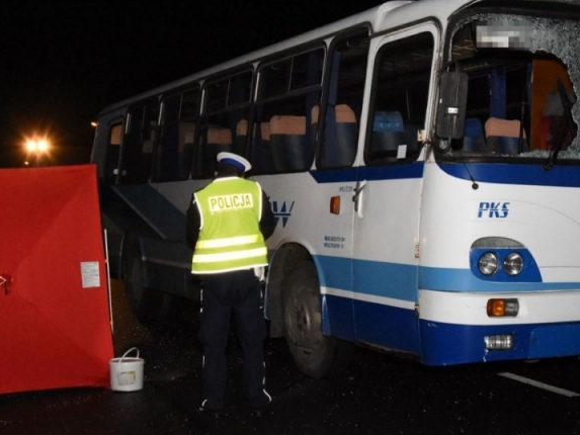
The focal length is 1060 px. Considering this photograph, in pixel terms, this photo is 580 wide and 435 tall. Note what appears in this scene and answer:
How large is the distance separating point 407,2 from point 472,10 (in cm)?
97

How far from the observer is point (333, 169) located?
842 cm

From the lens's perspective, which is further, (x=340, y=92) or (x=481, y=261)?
(x=340, y=92)

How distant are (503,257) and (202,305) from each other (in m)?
2.32

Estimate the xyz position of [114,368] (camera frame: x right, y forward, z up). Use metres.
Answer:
(-1.42, 8.67, -1.23)

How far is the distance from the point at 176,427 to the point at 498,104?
322 cm

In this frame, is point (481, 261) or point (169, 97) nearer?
point (481, 261)

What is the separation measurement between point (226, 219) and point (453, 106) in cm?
197

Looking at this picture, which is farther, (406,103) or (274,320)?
(274,320)

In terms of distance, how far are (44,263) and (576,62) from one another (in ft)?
14.4

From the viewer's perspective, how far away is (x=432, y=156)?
6.92m

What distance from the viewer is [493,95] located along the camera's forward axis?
25.3 ft

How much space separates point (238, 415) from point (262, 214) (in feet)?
4.89

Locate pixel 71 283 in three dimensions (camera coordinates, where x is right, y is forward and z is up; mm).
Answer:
(-1765, 8657, -536)

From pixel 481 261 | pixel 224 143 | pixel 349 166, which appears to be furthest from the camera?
pixel 224 143

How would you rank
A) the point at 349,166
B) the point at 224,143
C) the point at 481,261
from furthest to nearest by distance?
1. the point at 224,143
2. the point at 349,166
3. the point at 481,261

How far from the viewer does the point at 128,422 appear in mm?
7636

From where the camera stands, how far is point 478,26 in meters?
6.93

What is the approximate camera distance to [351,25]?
834cm

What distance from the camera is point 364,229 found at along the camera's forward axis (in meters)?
7.80

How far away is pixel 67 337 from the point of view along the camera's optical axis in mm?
8540

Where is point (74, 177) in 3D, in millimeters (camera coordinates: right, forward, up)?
(-1753, 8721, 325)

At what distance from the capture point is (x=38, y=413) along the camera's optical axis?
7.99 meters
